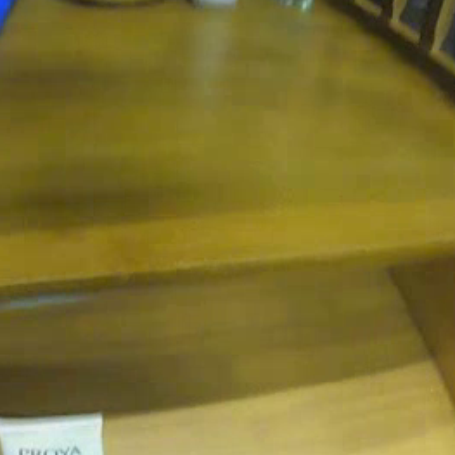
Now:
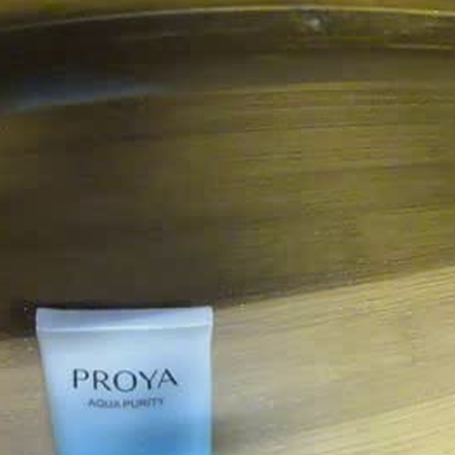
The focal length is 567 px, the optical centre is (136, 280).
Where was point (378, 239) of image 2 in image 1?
[240, 372]
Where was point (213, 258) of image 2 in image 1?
[128, 383]
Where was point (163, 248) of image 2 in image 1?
[97, 377]
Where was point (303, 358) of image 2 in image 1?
[183, 447]
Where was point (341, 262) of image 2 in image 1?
[213, 387]
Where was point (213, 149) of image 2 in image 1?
[133, 316]
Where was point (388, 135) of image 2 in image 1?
[255, 303]
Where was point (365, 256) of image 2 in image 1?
[230, 384]
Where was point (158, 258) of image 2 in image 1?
[93, 384]
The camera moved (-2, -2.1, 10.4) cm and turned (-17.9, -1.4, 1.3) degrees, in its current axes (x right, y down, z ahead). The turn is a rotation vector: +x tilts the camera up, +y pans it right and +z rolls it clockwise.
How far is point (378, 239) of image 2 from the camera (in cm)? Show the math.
In image 1: (240, 372)
Lens distortion: too large to triangulate
Depth by eye ≈ 17.5 cm
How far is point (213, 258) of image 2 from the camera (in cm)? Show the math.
In image 1: (128, 383)
Lens distortion: too large to triangulate
Depth by eye ≈ 17.3 cm
